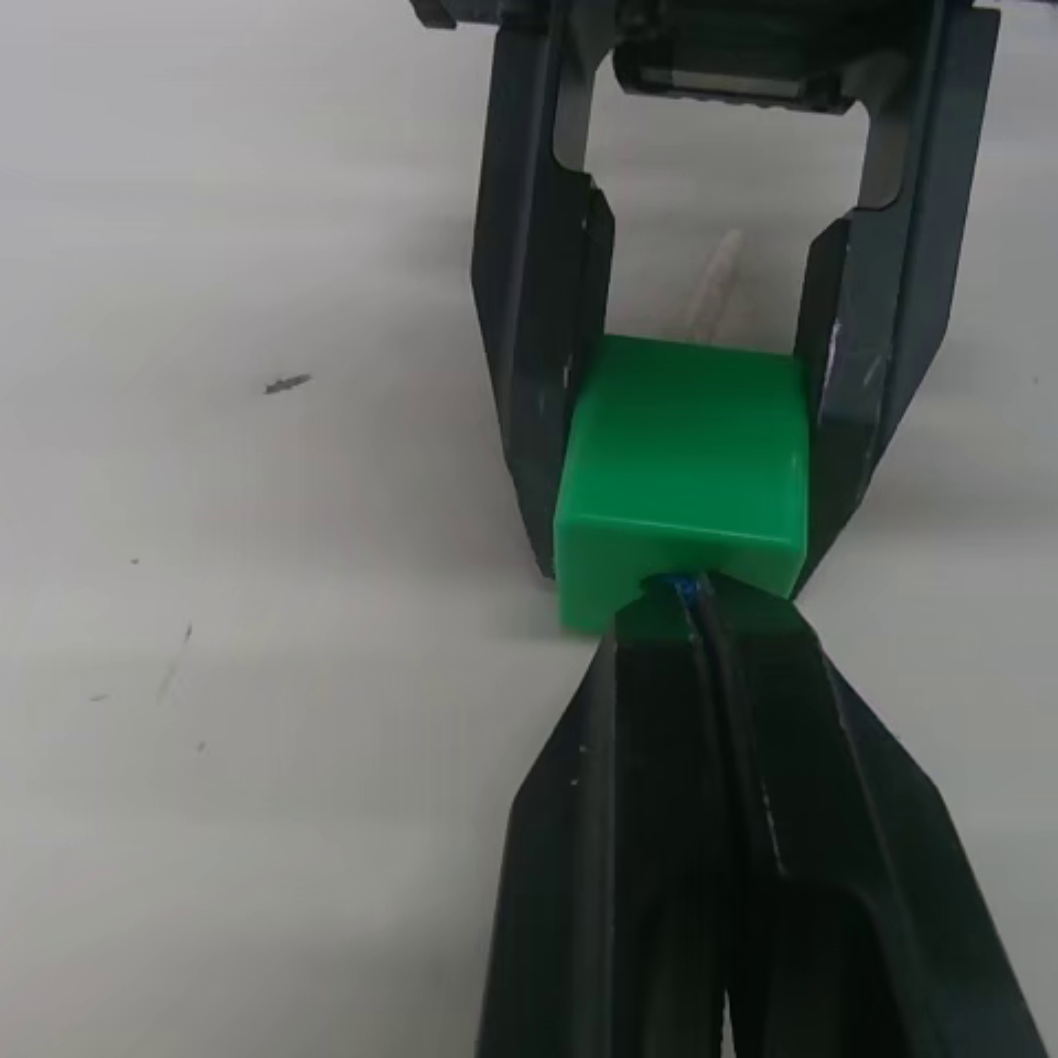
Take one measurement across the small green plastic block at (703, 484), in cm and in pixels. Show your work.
True size: about 2.8 cm
Edges: (563, 484), (807, 484)
Apparent size = 807 - 563 = 244 px
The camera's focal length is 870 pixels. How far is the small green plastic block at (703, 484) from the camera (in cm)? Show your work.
Distance = focal length * true size / apparent size = 870 * 2.8 / 244 = 10.0 cm
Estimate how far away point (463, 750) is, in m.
0.105
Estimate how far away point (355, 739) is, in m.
0.106
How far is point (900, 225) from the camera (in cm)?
9.7
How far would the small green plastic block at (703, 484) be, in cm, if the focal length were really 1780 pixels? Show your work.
Distance = focal length * true size / apparent size = 1780 * 2.8 / 244 = 20.4 cm
